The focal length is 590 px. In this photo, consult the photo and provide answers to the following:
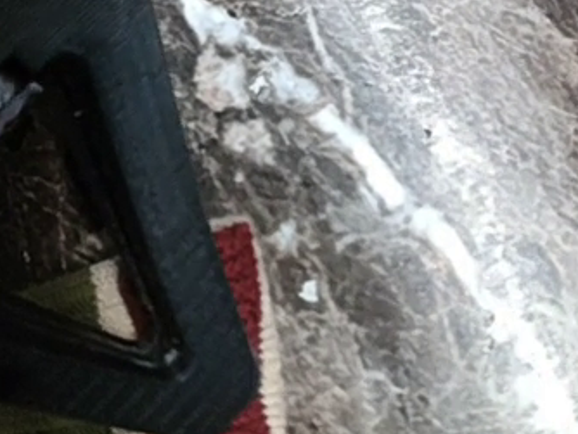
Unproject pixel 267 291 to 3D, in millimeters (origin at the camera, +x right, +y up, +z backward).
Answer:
(-4, -14, -111)

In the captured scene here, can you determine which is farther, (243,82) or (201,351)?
(243,82)

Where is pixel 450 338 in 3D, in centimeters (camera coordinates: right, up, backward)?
(3.1, -2.3, -11.0)

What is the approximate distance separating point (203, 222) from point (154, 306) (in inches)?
0.57

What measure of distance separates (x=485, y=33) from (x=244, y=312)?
0.076 meters

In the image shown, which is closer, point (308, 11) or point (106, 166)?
point (106, 166)

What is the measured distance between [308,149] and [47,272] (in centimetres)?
5.7

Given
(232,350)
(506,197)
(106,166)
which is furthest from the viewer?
(506,197)

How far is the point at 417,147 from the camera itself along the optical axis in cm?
11.4

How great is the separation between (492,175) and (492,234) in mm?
12

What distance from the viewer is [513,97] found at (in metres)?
0.116

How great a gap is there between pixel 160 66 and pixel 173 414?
0.052 m

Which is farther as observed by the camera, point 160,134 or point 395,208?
point 395,208

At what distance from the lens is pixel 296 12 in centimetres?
11.8

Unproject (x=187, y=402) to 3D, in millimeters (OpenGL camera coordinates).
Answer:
(-15, -28, -87)

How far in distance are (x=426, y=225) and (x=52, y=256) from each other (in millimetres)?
74

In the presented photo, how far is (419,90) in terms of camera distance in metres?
0.116

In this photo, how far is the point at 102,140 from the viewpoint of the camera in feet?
0.212

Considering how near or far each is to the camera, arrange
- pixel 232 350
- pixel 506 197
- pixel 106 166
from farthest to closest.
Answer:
pixel 506 197
pixel 232 350
pixel 106 166

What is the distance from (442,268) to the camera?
0.365 feet

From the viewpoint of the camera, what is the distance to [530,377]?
10.8 centimetres

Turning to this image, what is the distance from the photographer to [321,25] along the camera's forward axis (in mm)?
118

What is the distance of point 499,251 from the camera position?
0.366ft
